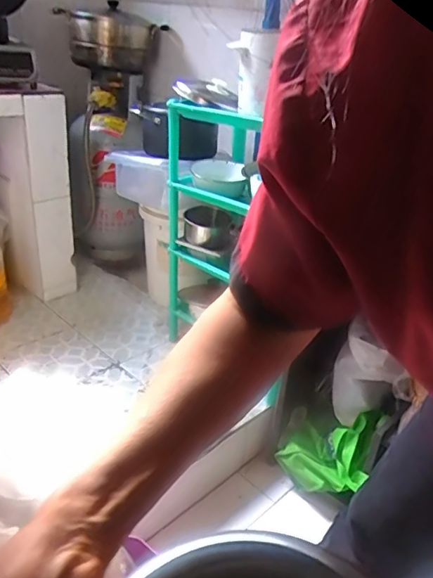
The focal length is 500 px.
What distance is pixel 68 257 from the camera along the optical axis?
163.7 centimetres

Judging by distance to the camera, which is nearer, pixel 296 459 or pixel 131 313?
pixel 296 459

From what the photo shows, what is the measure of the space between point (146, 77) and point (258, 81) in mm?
788

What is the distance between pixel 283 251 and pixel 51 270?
1.415 metres

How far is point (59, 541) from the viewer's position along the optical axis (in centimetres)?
29.2

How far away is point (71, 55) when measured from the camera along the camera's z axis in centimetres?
175.1

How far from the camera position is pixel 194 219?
134.2 cm

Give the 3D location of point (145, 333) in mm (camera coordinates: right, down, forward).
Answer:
(-216, 137, 1520)

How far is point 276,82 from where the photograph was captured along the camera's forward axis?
24.7cm

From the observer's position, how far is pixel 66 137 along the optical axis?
1.503 metres

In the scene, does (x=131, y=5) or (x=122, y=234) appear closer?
(x=131, y=5)

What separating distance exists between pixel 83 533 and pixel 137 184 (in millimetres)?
1219

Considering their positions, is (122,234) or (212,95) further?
(122,234)

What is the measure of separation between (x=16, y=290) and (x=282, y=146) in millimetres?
1510

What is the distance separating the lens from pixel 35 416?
3.988 ft

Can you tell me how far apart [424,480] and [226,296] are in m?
0.398

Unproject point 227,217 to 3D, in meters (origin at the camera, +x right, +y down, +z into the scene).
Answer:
(0.029, -0.192, 1.351)

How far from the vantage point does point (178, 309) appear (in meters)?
1.439

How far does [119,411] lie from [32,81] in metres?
0.912

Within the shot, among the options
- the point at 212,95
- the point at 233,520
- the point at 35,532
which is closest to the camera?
the point at 35,532

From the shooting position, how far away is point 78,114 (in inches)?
66.38

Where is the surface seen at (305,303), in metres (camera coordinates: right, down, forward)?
(0.059, 0.010, 0.329)

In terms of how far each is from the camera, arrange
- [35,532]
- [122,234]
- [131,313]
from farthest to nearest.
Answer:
[122,234] > [131,313] > [35,532]
